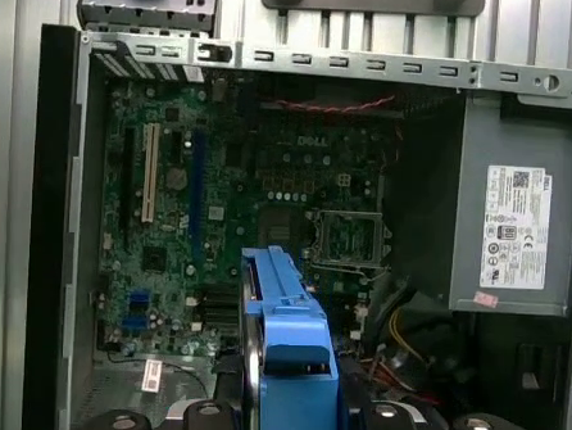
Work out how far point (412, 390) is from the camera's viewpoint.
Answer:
About 45.0 centimeters
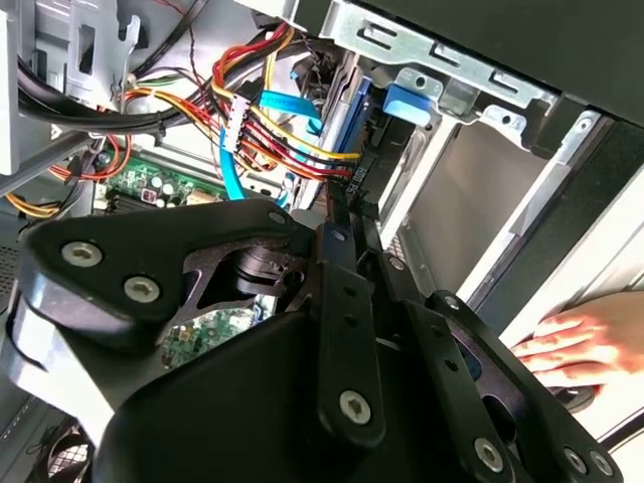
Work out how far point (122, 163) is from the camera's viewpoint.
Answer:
About 29.7 centimeters
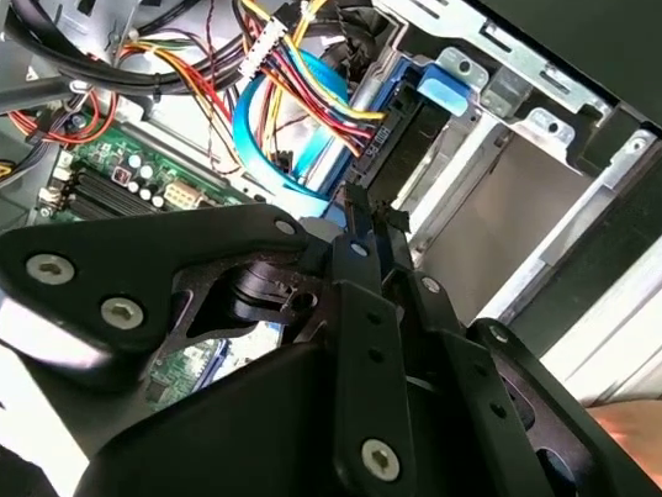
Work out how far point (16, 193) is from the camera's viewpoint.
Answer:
About 35.3 centimeters
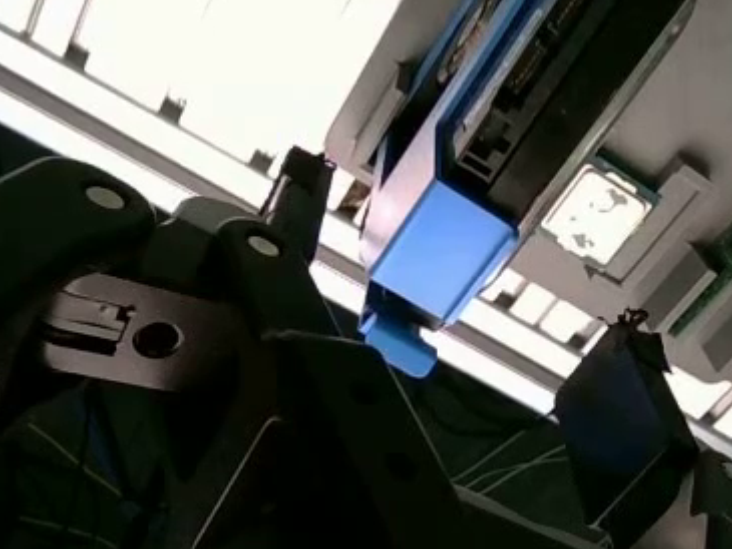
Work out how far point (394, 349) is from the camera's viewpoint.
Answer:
About 16.9 centimeters
